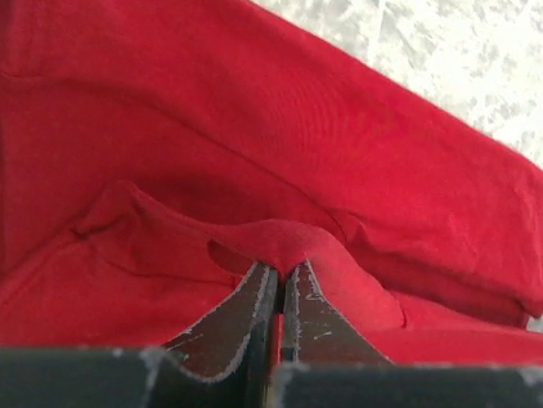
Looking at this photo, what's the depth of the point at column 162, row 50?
The range from the camera to the point at column 162, row 50 is 9.2 inches.
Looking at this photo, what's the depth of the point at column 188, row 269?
The range from the camera to the point at column 188, row 269 is 9.8 inches.
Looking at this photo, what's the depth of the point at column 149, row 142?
The range from the camera to the point at column 149, row 142 is 9.7 inches.
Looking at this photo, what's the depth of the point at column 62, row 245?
The range from the camera to the point at column 62, row 245 is 9.3 inches.
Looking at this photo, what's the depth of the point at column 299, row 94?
The range from the camera to the point at column 299, row 94 is 11.3 inches.
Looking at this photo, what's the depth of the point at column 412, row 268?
The range from the camera to the point at column 412, row 268 is 16.0 inches.
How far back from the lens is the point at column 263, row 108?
The estimated depth of the point at column 263, row 108 from the camera is 10.8 inches.
